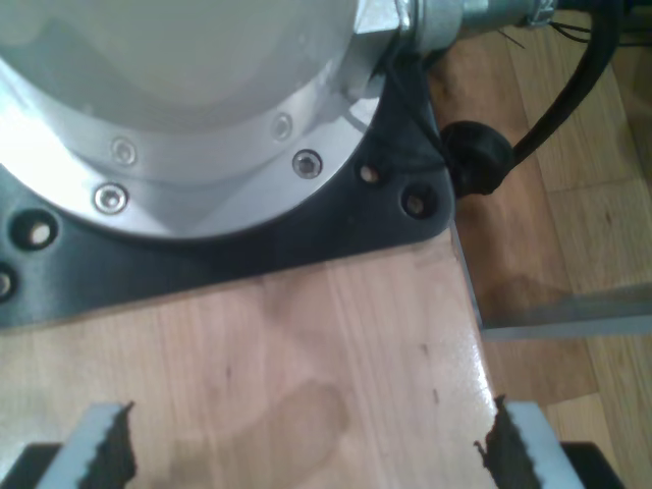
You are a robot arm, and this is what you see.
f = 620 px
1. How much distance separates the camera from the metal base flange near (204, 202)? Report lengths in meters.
About 0.172 m from the camera.
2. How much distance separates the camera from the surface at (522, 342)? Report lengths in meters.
About 1.064 m from the camera.
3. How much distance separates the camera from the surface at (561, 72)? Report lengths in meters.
About 1.218 m from the camera.
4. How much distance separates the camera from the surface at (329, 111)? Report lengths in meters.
About 0.180 m from the camera.
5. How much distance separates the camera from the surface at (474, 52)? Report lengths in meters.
About 1.197 m from the camera.
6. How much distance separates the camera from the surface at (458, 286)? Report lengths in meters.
About 0.200 m from the camera.
